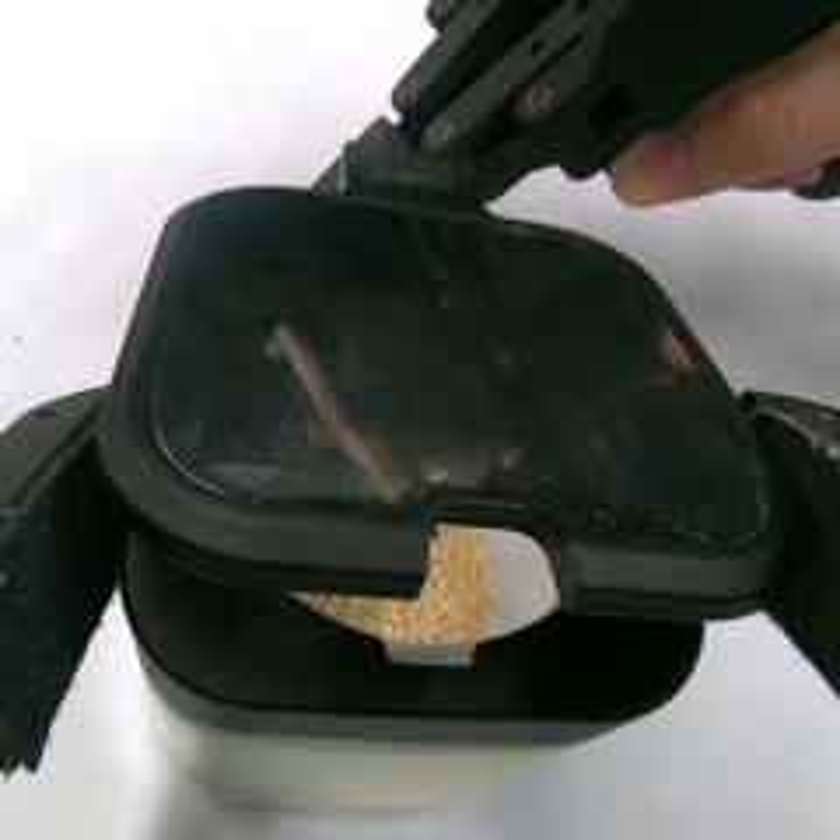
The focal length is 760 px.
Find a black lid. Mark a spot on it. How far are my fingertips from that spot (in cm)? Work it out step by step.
Where the fingertips would meet: at (417, 433), depth: about 11.2 cm
Black lid: at (404, 369), depth: about 8.4 cm
Ahead = object depth - fingertip depth = 8.4 - 11.2 = -2.8 cm
Right of the fingertips: about -0.4 cm
Down from the fingertips: about -0.8 cm
Total distance = sqrt(ahead^2 + right^2 + down^2) = sqrt((-2.8)^2 + (-0.4)^2 + (-0.8)^2) = 2.9 cm
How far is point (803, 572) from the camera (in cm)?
8.4
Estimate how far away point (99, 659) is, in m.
0.160
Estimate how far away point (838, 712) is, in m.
0.181
